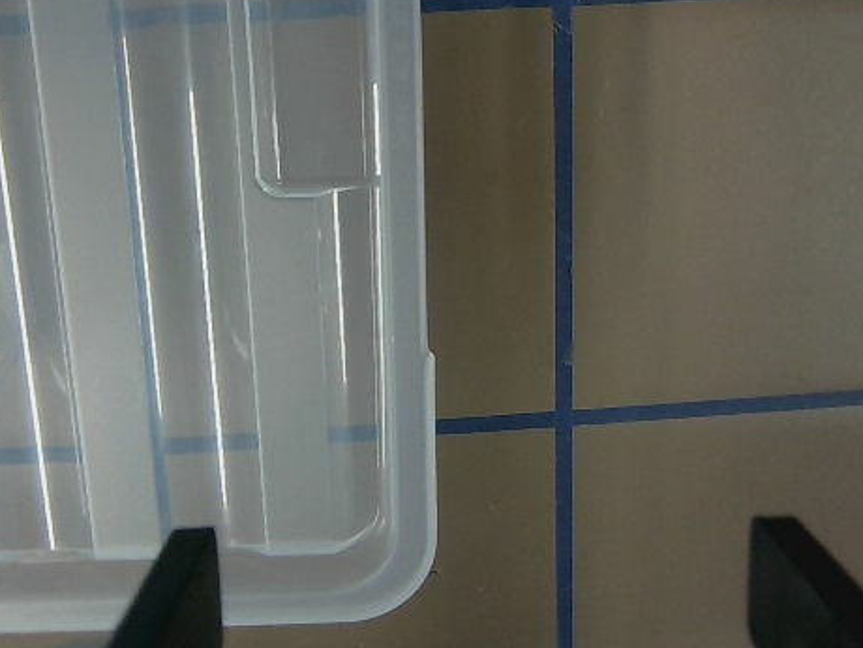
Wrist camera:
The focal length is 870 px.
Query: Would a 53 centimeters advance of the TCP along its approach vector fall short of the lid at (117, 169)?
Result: Nope
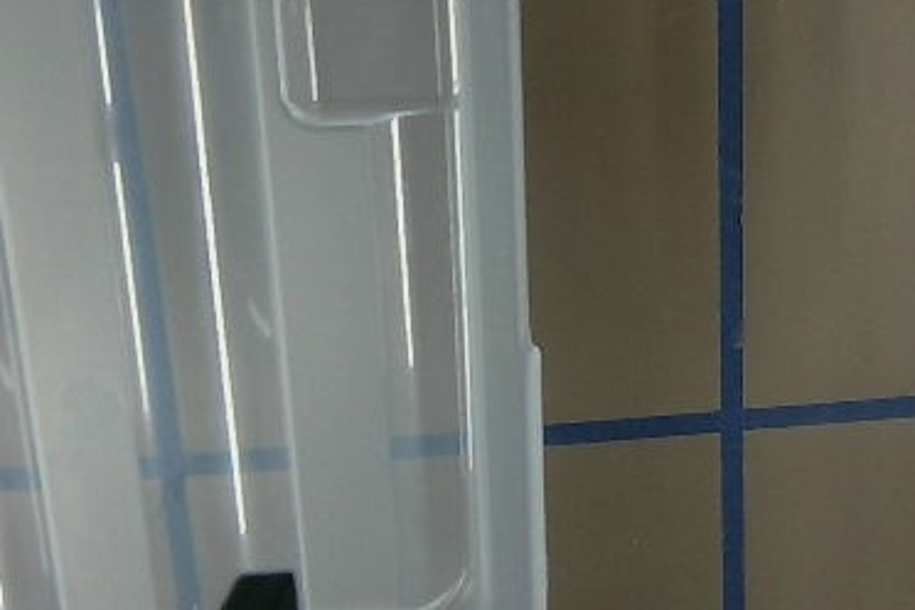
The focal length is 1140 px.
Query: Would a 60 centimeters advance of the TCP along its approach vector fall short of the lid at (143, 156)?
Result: Nope
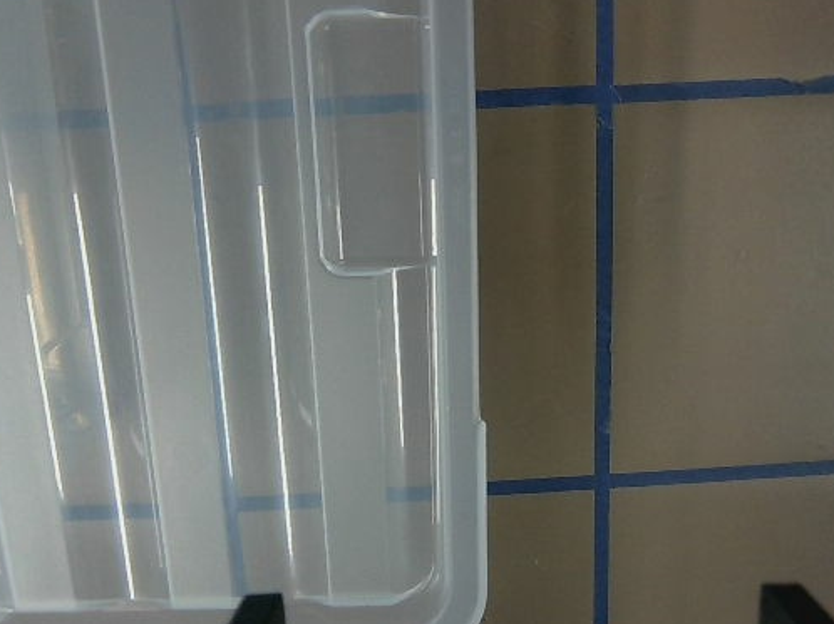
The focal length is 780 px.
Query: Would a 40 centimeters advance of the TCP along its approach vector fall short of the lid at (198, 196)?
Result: Nope
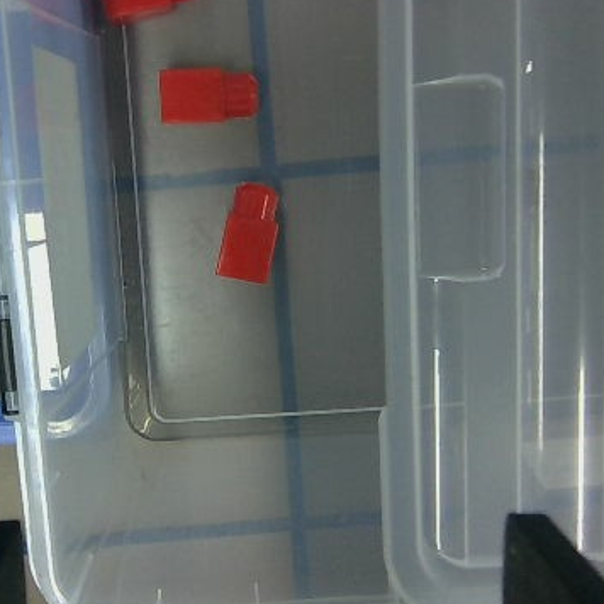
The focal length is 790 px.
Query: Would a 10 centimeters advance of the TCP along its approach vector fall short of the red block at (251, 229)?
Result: Yep
